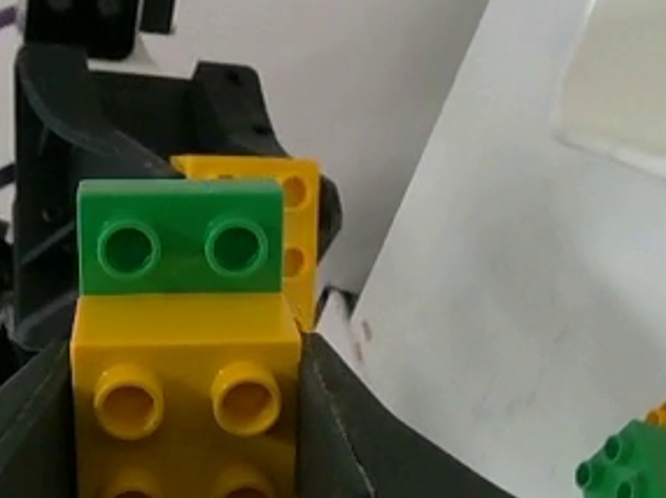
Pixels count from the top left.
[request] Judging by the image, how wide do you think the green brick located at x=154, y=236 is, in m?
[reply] 0.017m.
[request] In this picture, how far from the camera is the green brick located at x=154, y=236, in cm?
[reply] 13.5cm.
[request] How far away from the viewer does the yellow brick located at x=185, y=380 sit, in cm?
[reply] 12.4cm.
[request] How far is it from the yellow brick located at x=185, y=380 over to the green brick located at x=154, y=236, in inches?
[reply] 0.9in.
